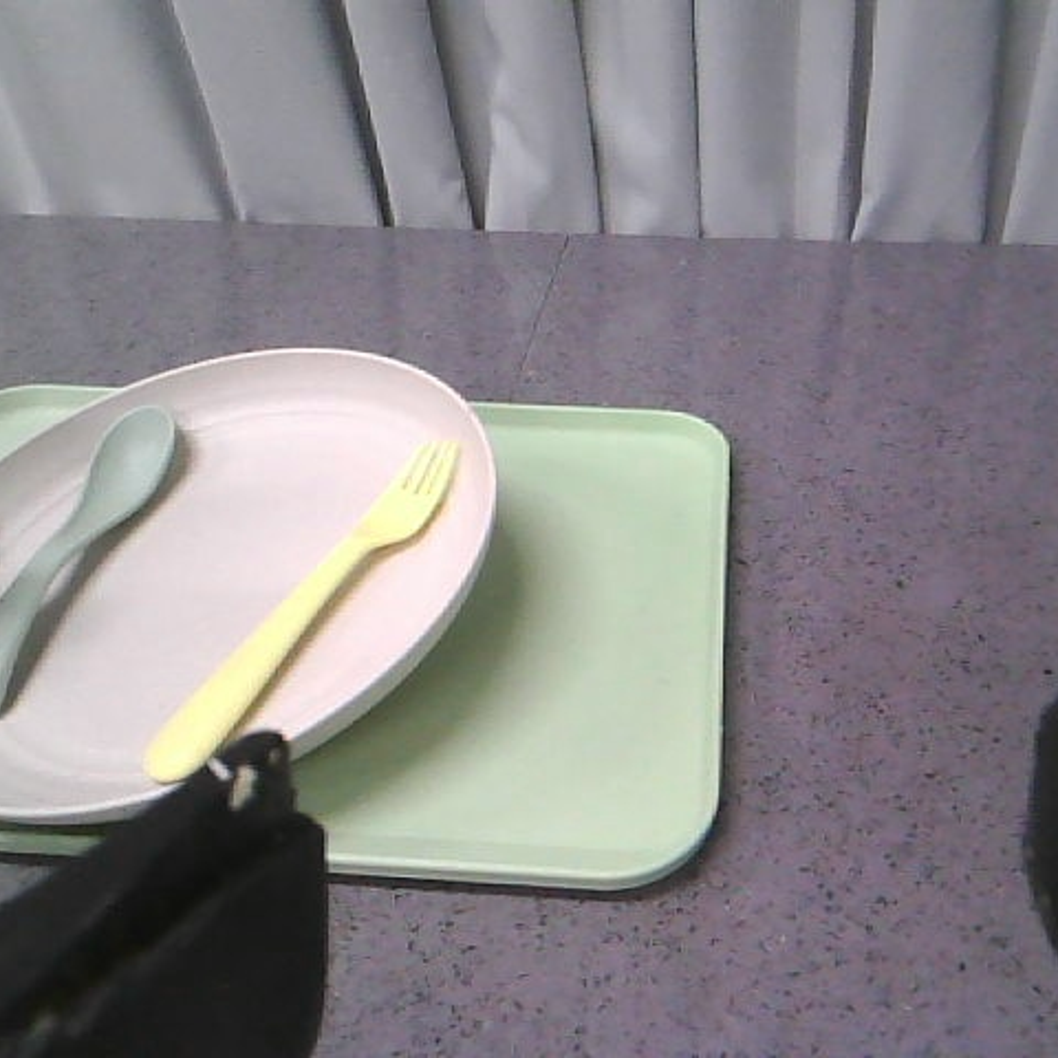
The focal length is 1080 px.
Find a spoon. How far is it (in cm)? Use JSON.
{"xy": [131, 461], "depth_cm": 48.6}
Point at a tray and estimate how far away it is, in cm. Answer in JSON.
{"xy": [547, 754], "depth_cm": 37.0}
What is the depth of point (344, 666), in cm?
40.1
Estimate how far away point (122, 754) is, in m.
0.369
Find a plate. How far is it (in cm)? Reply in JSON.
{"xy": [292, 435], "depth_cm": 51.2}
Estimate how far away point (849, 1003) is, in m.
0.301
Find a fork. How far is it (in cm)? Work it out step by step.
Location: (411, 501)
Opposite edges: (154, 777), (457, 450)
Size in pixels = sqrt((457 - 154)**2 + (777 - 450)**2) = 446 px
True size ~ 18.3 cm
Depth = focal length * true size / size in pixels = 1080 * 18.3 / 446 = 44.3 cm
